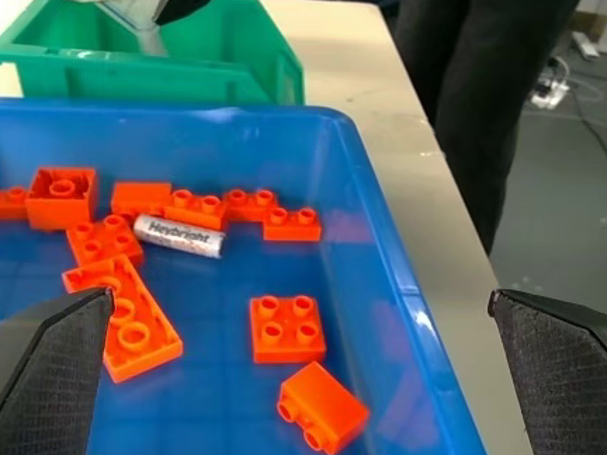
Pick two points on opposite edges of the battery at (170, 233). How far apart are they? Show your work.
Real size ≈ 4.6 cm
Edges: (134, 225), (221, 246)
Size in the image = sqrt((221 - 134)^2 + (246 - 225)^2) = 89 px
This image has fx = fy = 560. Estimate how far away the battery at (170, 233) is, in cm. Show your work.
Distance = focal length * real size / size in the image = 560 * 4.6 / 89 = 28.9 cm
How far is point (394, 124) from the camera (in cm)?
42.7
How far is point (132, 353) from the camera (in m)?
0.221
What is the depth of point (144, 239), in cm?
28.0
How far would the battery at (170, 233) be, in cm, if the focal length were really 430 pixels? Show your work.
Distance = focal length * real size / size in the image = 430 * 4.6 / 89 = 22.2 cm
